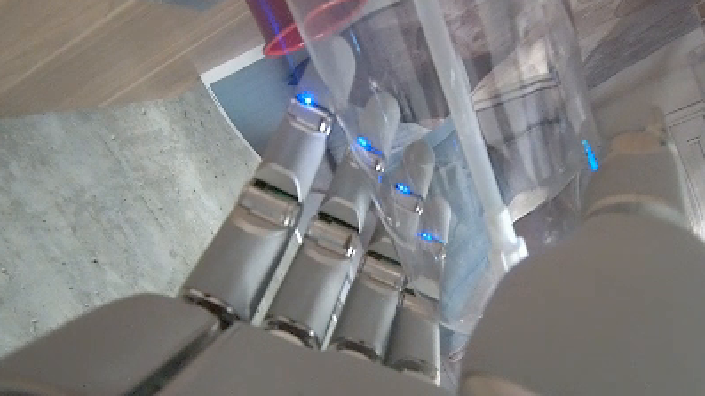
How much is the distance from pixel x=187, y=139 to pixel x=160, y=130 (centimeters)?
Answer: 5.7 cm
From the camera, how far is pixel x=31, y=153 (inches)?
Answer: 19.0 in
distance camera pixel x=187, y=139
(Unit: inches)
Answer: 29.5 in
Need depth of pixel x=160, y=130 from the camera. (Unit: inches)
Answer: 27.4 in
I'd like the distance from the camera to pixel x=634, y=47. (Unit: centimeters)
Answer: 56.5 cm
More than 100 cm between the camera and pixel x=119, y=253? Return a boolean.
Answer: false
